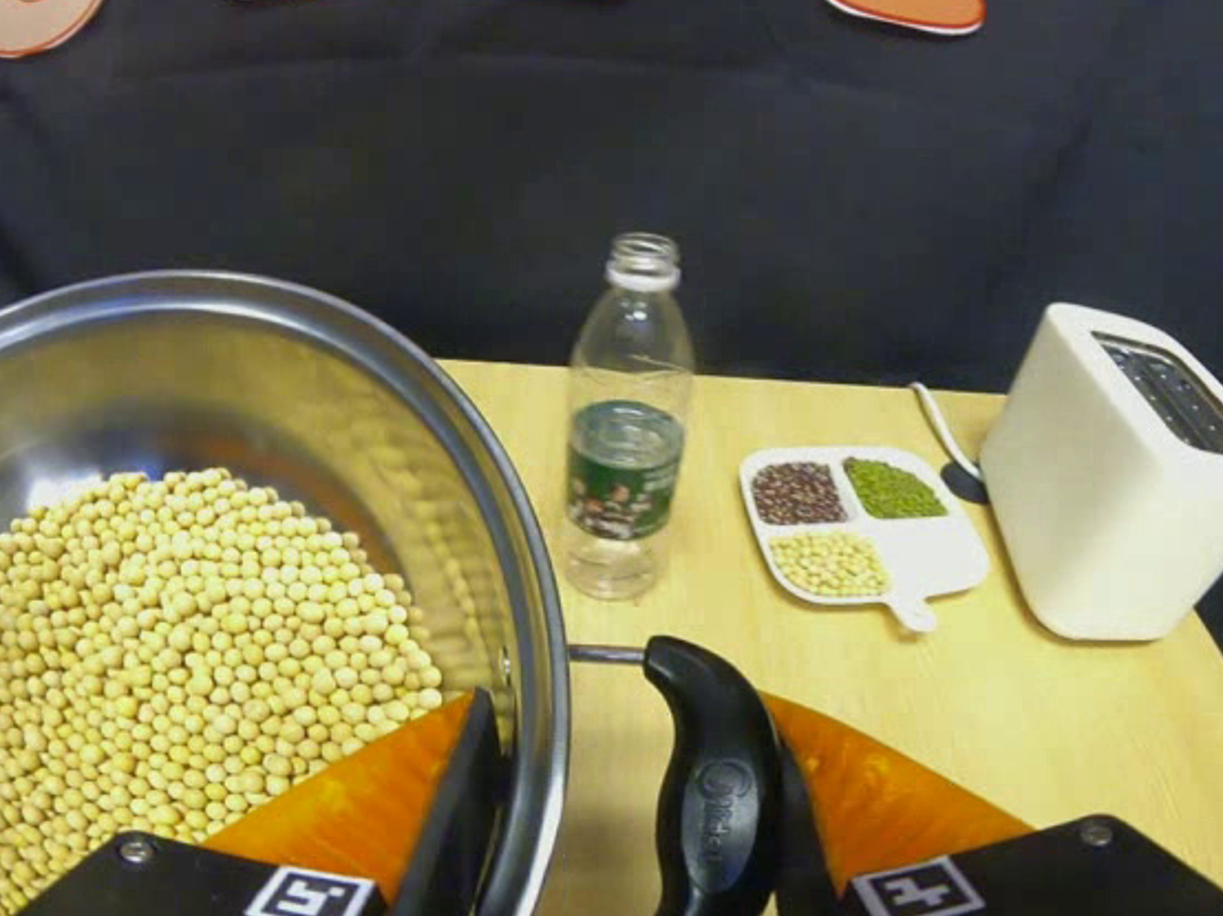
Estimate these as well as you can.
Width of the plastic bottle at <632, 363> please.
0.058 meters wide.
